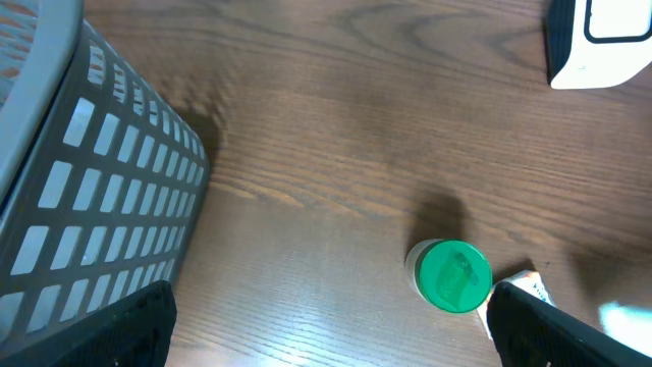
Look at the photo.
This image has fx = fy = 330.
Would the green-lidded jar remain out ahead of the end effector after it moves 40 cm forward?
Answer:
no
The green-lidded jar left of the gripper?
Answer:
no
